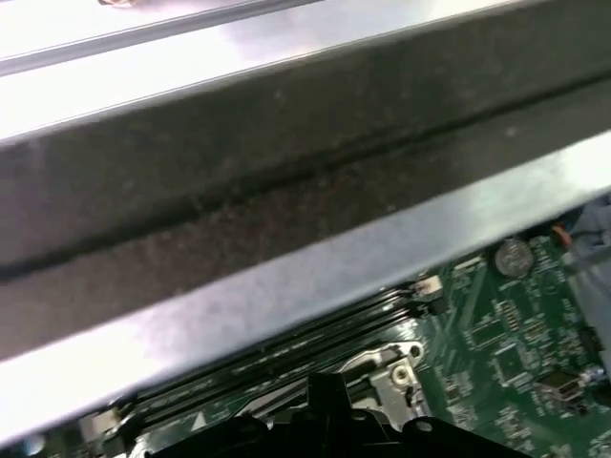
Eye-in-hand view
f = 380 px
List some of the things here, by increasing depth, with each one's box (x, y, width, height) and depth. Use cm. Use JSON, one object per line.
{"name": "metal rail", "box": [0, 133, 611, 313], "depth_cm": 2.5}
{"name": "green circuit board", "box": [414, 237, 197, 220], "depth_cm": 18.7}
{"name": "metal rail", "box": [0, 0, 520, 145], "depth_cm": 19.0}

